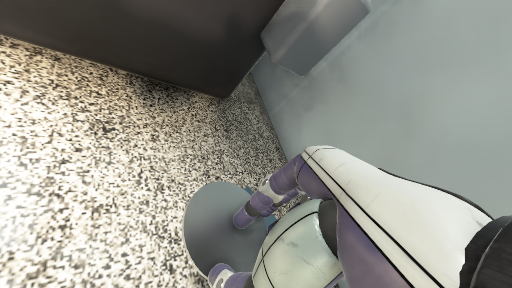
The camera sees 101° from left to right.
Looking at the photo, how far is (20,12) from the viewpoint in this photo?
22.1 centimetres

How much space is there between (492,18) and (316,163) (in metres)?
0.34

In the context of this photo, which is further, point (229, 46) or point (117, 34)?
point (229, 46)

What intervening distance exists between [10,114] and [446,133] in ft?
1.61

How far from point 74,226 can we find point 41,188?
46mm

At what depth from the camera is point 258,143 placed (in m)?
0.44

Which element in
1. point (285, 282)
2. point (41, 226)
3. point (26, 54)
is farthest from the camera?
point (26, 54)

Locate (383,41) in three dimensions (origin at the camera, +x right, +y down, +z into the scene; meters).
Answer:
(0.206, -0.166, 0.343)

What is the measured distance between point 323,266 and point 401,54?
36.5cm

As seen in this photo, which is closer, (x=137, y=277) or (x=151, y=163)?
(x=137, y=277)

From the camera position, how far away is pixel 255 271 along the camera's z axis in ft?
0.29

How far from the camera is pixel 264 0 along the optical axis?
284 millimetres

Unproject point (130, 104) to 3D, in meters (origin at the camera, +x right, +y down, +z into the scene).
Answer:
(-0.177, -0.056, 0.299)

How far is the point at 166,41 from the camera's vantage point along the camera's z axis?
0.955 ft

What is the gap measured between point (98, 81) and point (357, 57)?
40.6cm

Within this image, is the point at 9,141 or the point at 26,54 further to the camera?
the point at 26,54

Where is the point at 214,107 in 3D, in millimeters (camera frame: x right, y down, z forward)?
(-81, -71, 413)

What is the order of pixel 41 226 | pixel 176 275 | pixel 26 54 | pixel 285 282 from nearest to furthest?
1. pixel 285 282
2. pixel 41 226
3. pixel 176 275
4. pixel 26 54

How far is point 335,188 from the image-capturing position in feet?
0.27

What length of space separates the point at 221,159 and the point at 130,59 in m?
0.19

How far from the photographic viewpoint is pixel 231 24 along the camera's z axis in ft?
0.98

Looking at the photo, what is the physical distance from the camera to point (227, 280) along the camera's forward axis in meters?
0.11

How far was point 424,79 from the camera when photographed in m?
0.30
